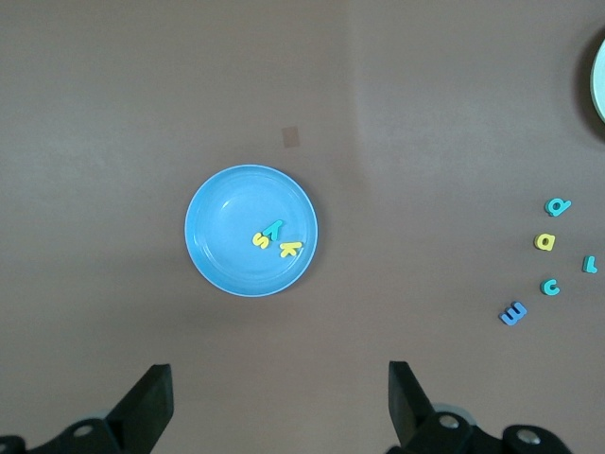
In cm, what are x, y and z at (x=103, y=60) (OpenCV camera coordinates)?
(-30.2, -25.5, 54.2)

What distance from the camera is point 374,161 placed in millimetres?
550

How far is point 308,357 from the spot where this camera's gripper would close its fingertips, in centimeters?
44.4

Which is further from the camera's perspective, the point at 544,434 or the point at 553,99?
the point at 553,99

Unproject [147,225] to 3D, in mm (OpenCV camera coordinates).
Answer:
(-245, -9, 568)

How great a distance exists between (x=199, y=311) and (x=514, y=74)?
23.48 inches

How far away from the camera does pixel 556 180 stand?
21.54 inches

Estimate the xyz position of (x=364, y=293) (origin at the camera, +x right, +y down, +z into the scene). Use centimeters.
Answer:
(9.2, 9.8, 57.2)

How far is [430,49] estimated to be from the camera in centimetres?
53.1

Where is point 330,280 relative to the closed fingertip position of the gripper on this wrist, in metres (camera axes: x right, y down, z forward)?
(0.049, 0.014, 0.407)

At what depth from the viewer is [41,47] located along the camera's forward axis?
21.36 inches

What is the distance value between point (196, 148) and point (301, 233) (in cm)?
20.5

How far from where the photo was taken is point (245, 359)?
23.16 inches

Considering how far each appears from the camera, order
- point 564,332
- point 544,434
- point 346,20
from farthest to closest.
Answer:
point 564,332 → point 346,20 → point 544,434

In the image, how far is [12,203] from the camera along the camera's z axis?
22.39 inches

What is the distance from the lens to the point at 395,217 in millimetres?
558

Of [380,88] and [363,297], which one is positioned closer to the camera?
[380,88]

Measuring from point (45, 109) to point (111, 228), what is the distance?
20.3cm

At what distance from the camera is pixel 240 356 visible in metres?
0.588

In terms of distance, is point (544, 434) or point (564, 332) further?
point (564, 332)

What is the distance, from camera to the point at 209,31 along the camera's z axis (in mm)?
535

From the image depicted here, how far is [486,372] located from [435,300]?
0.146 meters

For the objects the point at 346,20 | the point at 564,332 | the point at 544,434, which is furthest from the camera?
the point at 564,332

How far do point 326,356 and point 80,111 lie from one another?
1.758 feet

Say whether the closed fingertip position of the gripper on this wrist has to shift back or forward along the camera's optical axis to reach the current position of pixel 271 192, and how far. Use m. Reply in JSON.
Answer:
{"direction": "forward", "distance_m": 0.388}

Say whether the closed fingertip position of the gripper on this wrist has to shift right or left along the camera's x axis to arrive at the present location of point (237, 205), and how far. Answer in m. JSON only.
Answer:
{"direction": "left", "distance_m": 0.092}

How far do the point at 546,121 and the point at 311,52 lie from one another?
36.3 centimetres
